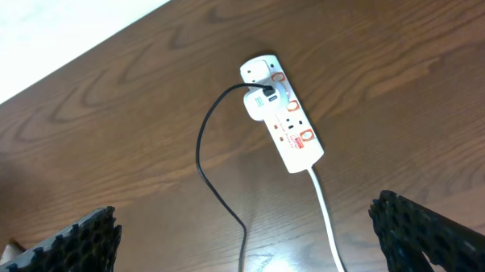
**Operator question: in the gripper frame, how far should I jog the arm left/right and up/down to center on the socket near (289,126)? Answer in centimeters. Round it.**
Right by 9 cm and down by 11 cm.

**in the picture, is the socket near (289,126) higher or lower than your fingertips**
Higher.

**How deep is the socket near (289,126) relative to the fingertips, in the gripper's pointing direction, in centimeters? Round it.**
32 cm.

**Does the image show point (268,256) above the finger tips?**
No.

